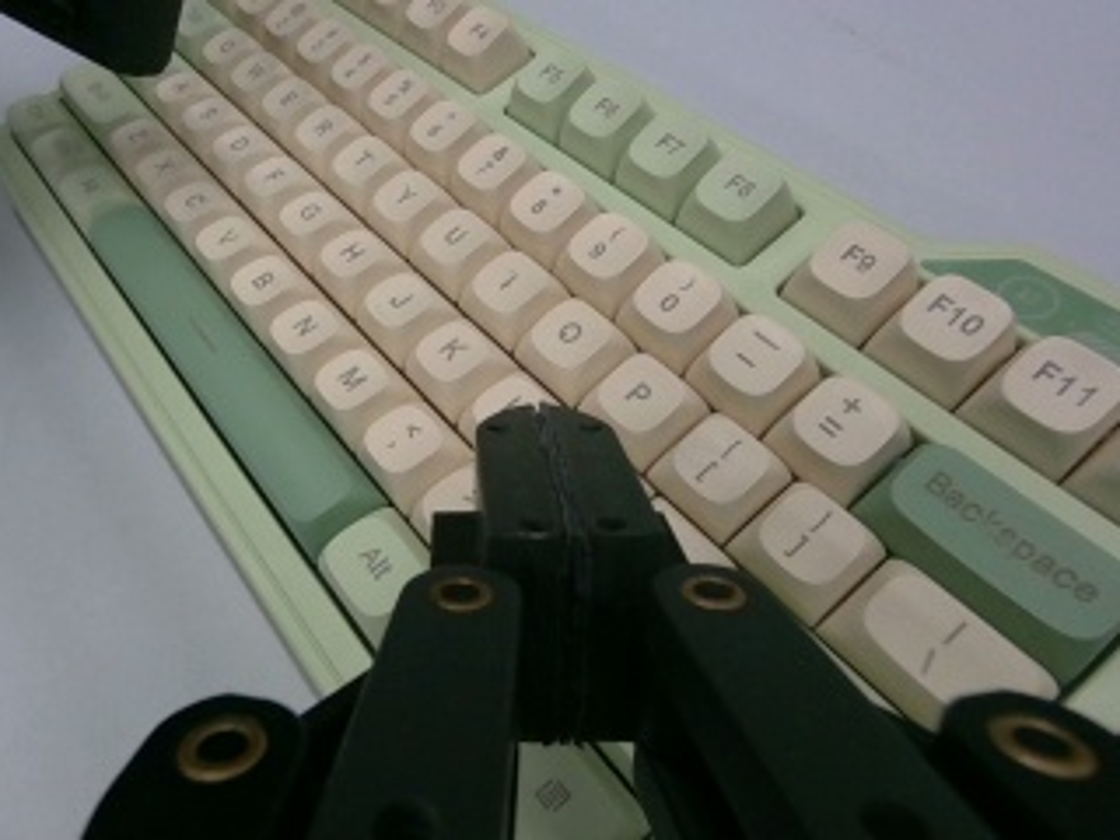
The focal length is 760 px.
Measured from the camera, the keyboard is 18 cm away.
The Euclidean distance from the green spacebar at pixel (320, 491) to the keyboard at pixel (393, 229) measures 7 cm.
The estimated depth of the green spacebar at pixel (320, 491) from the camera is 14 cm.
